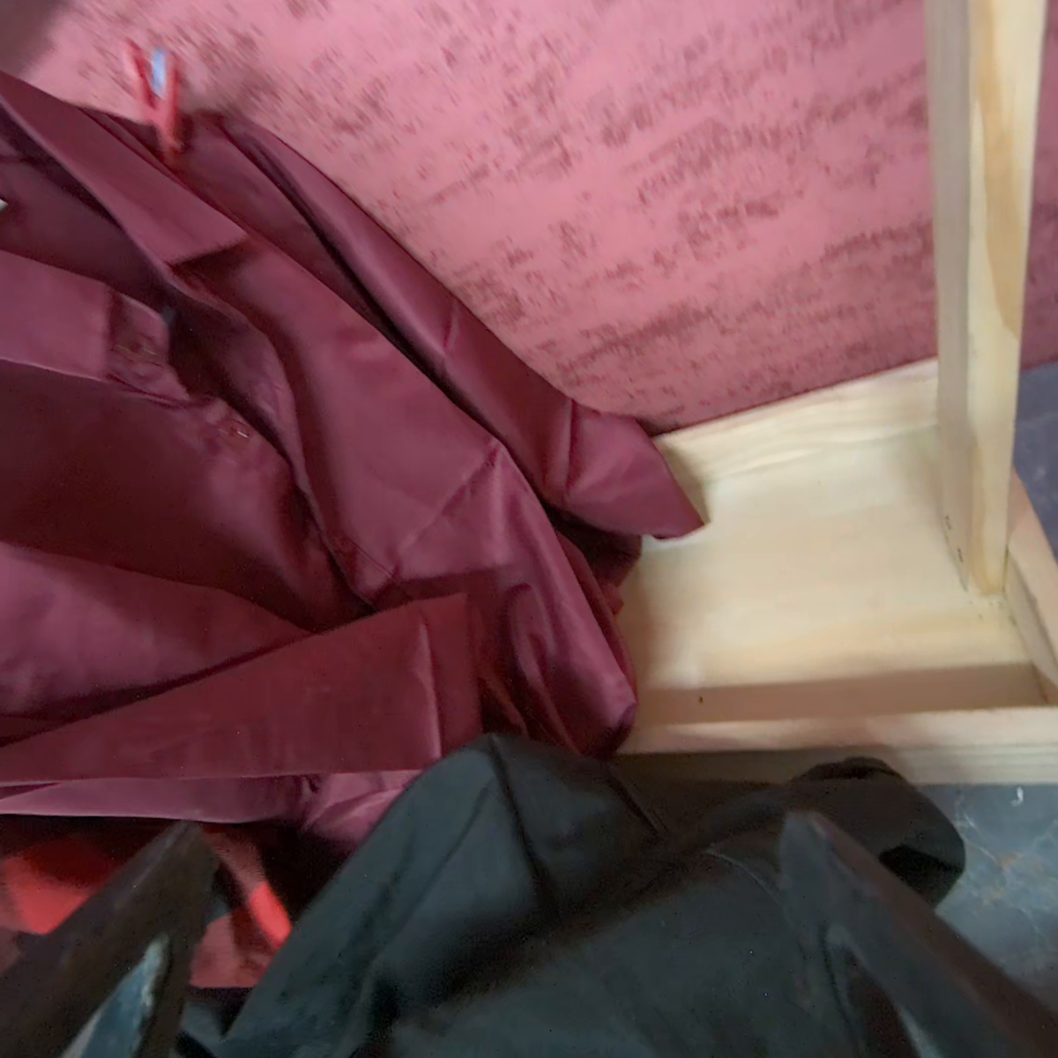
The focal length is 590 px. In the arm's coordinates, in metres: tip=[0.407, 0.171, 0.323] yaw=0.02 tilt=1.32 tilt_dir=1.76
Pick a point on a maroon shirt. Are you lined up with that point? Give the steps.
Maroon shirt: pixel (112, 476)
Spot straight below the gripper: (753, 1015)
Error right in the picture ≈ -0.194 m
Error up in the picture ≈ 0.177 m
Picture right, in the arm's axes = (cos(yaw), sin(yaw)) = (cos(0.02), sin(0.02)) = (1.000, 0.020)
Picture up, in the arm's axes = (-sin(yaw), cos(yaw)) = (-0.020, 1.000)
Move = error right × picture right + error up × picture up = -0.194 × (1.000, 0.020) + 0.177 × (-0.020, 1.000) = (-0.198, 0.173) m
Target = tip + move = (0.407, 0.171) + (-0.198, 0.173) = (0.209, 0.344) m
Length of the move = √((-0.198)² + 0.173²) = 0.263 m
Lined up (within 0.02 m)? 0.263 ≥ 0.02, so no
